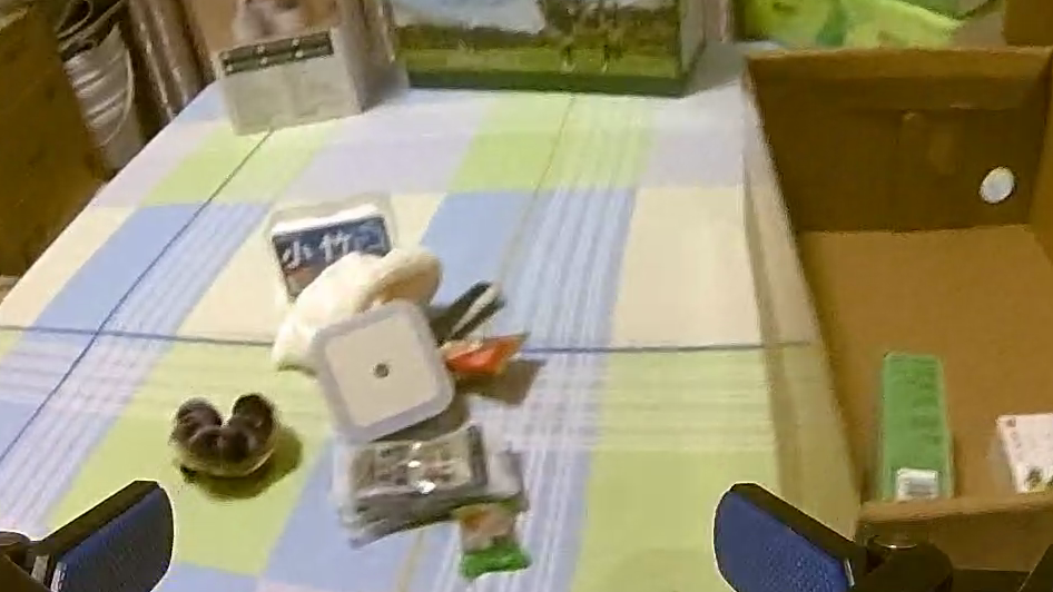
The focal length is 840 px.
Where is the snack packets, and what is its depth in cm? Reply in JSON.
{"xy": [431, 484], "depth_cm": 38.8}
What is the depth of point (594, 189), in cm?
61.2
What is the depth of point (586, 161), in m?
0.646
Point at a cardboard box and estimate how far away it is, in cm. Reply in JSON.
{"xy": [1004, 289], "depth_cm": 43.1}
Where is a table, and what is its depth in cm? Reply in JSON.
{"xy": [626, 579], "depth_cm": 34.7}
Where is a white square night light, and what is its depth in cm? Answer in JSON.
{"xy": [383, 375], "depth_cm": 43.9}
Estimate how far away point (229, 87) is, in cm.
78.0
